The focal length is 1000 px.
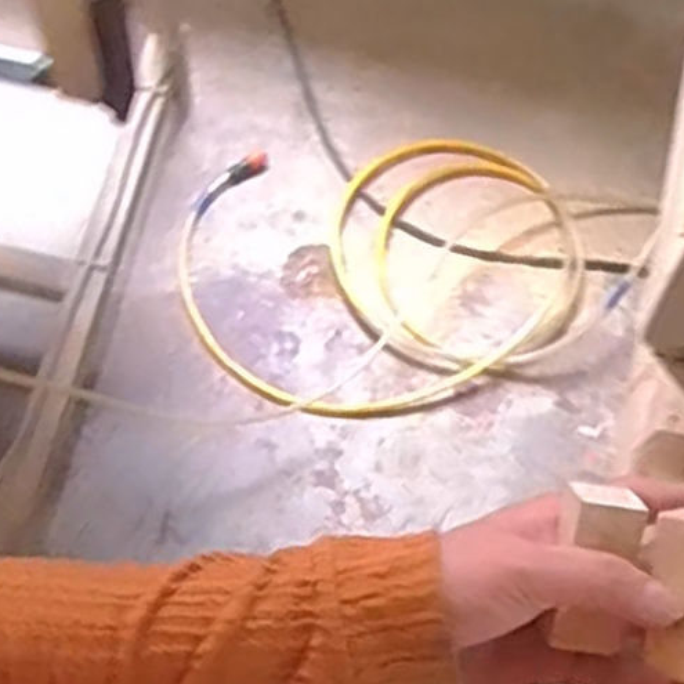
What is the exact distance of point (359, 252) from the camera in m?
1.558

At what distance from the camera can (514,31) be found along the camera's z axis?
5.778 ft

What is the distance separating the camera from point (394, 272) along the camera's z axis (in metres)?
1.536

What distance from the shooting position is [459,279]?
1.553m

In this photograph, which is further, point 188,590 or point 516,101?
point 516,101

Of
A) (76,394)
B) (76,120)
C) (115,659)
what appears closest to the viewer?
(115,659)

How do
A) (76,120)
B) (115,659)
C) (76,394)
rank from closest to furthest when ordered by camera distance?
(115,659)
(76,394)
(76,120)

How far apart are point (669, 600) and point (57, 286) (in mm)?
1088

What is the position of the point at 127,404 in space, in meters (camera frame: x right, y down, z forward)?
(-0.315, 0.092, 1.438)

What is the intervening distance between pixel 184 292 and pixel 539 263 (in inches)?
21.32

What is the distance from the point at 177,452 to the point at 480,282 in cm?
52.9

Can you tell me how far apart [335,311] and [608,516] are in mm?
1154

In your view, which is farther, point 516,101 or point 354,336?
point 516,101

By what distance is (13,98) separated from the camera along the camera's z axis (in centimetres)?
140.2

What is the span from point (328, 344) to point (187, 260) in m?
0.254

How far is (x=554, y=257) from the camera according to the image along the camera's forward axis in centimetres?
155.6

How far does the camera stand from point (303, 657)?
0.376 metres

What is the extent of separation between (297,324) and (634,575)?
3.826 ft

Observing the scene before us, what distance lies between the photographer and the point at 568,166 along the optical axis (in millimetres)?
1640

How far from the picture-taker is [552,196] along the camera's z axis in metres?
1.596

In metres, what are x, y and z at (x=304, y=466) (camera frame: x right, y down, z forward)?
(-0.055, 0.180, 1.430)

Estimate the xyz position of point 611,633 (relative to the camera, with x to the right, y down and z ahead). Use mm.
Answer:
(100, 110, 377)

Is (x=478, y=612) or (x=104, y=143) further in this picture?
(x=104, y=143)
